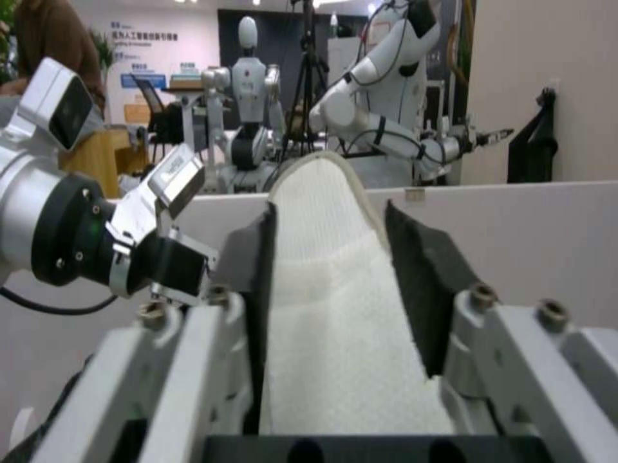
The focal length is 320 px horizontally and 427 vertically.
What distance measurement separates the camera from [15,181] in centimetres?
21.1

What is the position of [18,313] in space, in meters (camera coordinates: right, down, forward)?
(-0.551, 0.119, 0.579)

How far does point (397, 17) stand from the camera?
3.462 feet

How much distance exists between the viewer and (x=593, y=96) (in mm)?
1179

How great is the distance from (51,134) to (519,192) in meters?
0.806

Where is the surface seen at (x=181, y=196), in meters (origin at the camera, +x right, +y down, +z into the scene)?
(-0.110, -0.021, 0.262)

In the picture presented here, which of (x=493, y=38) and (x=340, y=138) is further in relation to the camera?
(x=493, y=38)

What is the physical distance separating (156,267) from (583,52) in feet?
5.299

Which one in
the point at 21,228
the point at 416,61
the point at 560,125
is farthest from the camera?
the point at 560,125

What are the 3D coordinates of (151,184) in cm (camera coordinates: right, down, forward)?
(-12.7, -2.7, 24.7)

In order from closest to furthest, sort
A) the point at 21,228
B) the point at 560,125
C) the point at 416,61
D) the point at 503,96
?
the point at 21,228 < the point at 416,61 < the point at 560,125 < the point at 503,96

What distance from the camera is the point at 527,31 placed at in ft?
4.770

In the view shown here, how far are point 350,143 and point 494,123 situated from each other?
109.1 cm

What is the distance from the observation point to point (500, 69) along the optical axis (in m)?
1.624

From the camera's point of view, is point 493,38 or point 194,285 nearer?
point 194,285

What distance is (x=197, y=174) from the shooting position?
0.876ft

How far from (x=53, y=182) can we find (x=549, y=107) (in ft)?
5.503

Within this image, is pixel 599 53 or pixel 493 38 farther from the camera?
pixel 493 38

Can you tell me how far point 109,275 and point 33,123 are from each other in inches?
4.22

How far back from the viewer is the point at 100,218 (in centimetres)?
22.9

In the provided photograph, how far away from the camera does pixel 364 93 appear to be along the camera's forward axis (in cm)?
101.7

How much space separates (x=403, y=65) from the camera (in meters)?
0.994

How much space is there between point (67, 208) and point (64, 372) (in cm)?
55.8
